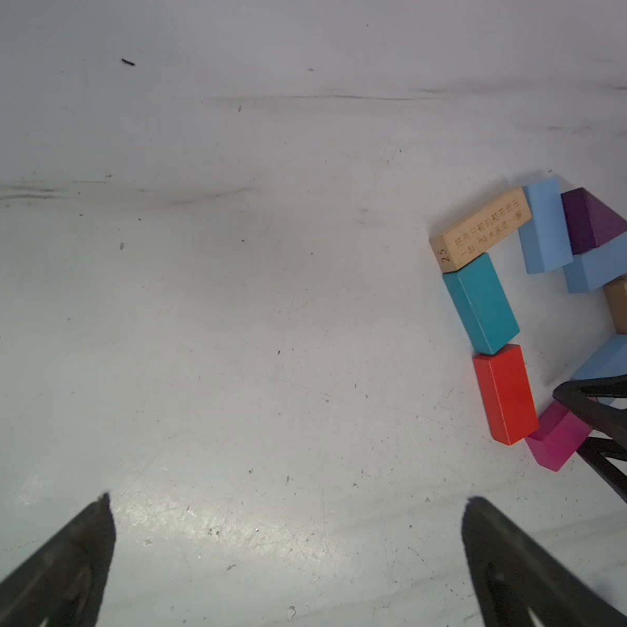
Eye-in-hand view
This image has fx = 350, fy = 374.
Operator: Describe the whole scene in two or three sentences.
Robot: A pale, scuffed surface fills most of the view and is largely empty on the left. On the right, blocks in blue, teal, red, magenta, purple and tan form a rough ring, with black pointed fingers reaching in from the right edge near the magenta block. Two dark, blurry shapes stick up from the bottom corners.
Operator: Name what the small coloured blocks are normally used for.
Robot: Building and stacking in play
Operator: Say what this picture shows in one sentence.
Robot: Colourful blocks are arranged in a rough ring on a scuffed white surface, with dark gripper parts visible at the edges of the view.
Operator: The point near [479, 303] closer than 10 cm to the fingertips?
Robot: no
